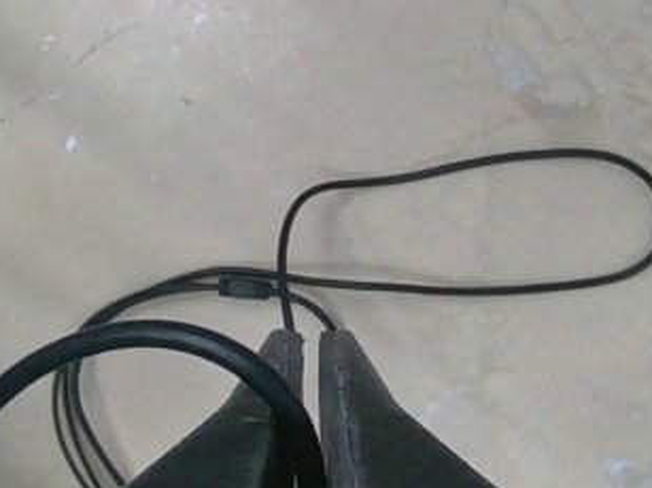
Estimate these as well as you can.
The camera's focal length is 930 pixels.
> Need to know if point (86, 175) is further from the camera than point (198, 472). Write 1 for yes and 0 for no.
1
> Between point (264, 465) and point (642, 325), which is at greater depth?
point (642, 325)
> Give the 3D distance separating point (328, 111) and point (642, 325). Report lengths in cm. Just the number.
15.1
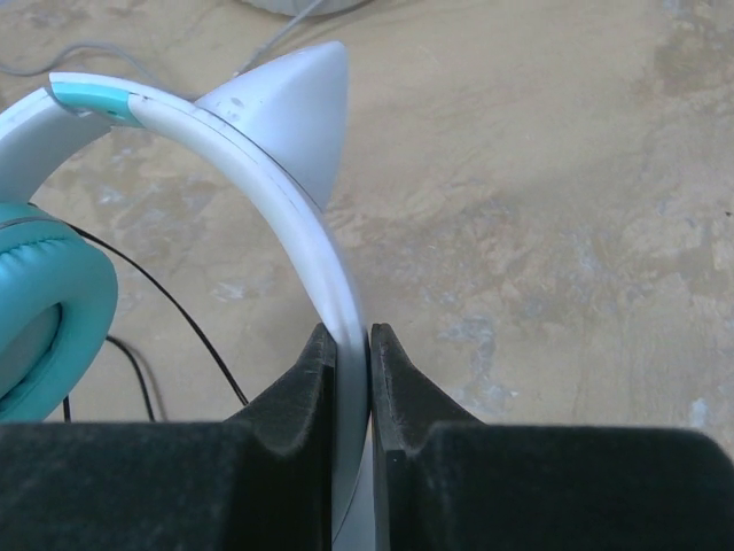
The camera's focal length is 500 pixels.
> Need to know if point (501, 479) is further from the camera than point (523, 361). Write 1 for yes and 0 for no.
0
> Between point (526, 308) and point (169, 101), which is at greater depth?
point (526, 308)
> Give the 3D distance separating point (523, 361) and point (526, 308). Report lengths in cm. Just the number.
3.1
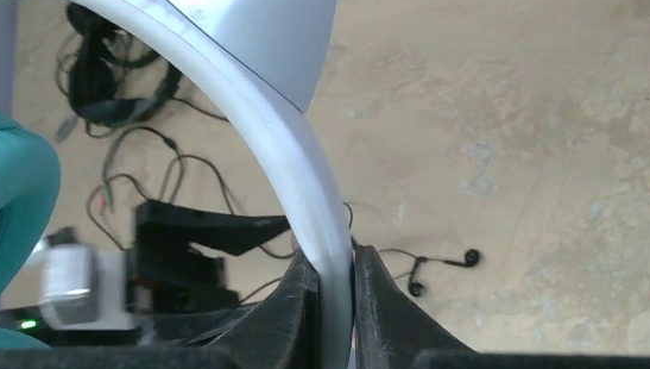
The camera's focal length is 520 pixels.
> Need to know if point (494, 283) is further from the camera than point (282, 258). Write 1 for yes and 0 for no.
0
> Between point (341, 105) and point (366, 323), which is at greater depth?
point (341, 105)
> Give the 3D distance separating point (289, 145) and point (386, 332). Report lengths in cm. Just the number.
4.8
